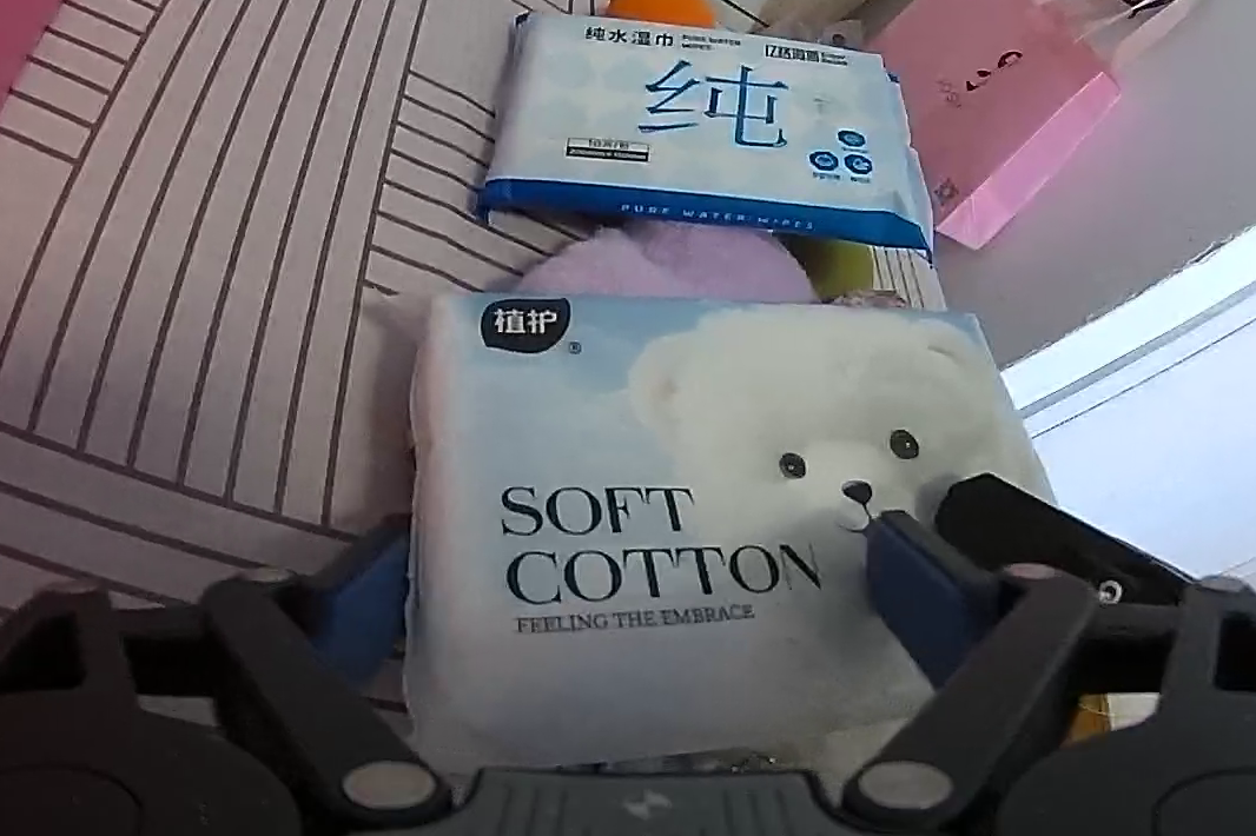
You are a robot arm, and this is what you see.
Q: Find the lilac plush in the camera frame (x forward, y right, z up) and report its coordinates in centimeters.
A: (21.9, 0.1, 1.7)
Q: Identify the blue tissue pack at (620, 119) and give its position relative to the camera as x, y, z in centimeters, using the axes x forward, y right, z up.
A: (23.6, -0.6, 5.7)
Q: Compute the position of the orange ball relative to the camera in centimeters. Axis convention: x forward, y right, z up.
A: (28.7, 1.0, 11.1)
